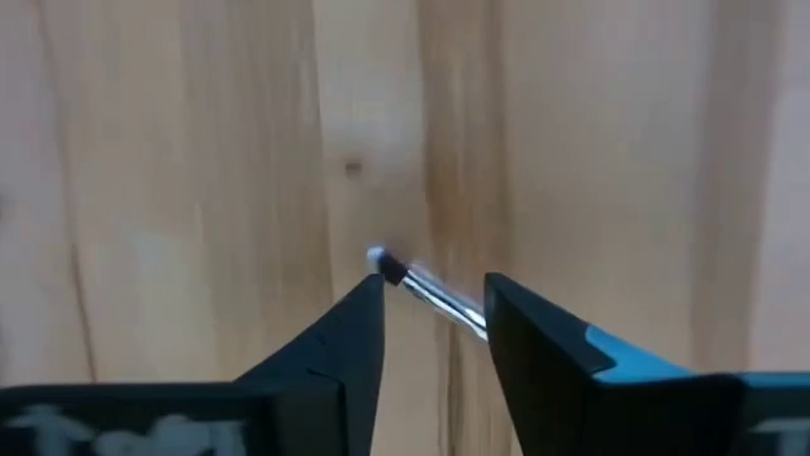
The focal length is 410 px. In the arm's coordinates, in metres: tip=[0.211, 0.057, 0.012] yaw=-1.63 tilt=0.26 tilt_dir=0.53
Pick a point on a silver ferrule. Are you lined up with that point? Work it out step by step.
Silver ferrule: pixel (436, 294)
Where the gripper would land: (443, 292)
Gap right in the image ≈ -0.002 m
Gap up in the image ≈ -0.001 m
Image right, in the arm's axes = (cos(yaw), sin(yaw)) = (cos(-1.63), sin(-1.63)) = (-0.059, -0.998)
Image up, in the arm's axes = (-sin(yaw), cos(yaw)) = (0.998, -0.059)
Move = gap right × image right + gap up × image up = -0.002 × (-0.059, -0.998) + (-0.001) × (0.998, -0.059) = (-0.001, 0.002) m
Target = tip + move = (0.211, 0.057) + (-0.001, 0.002) = (0.210, 0.059) m
Distance to move = √((-0.001)² + 0.002²) = 0.002 m
Lined up (within 0.02 m)? 0.002 < 0.02, so yes
